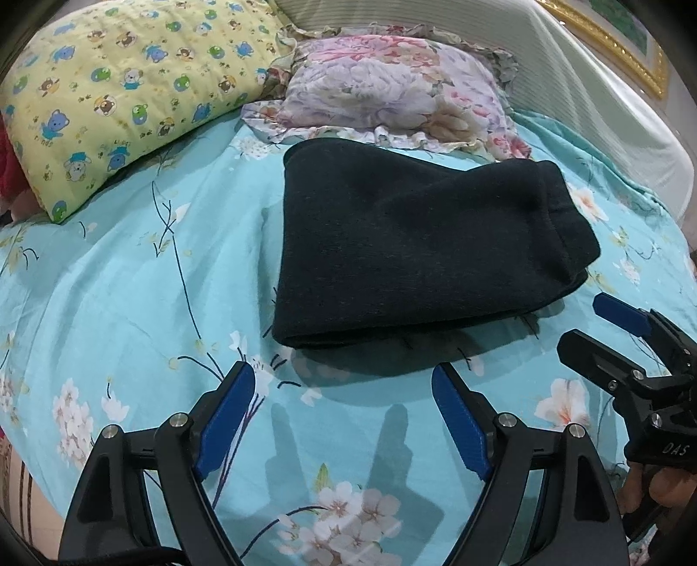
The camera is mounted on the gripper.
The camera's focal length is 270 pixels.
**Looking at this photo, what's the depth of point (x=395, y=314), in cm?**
12.0 centimeters.

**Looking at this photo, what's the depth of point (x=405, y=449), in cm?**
12.4 centimeters.

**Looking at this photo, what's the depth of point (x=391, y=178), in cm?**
17.1 centimeters.

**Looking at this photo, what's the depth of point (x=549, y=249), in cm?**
14.5 centimeters.

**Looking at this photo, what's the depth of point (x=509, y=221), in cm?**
15.4 centimeters.

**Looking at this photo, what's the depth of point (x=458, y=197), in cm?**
15.4 centimeters.

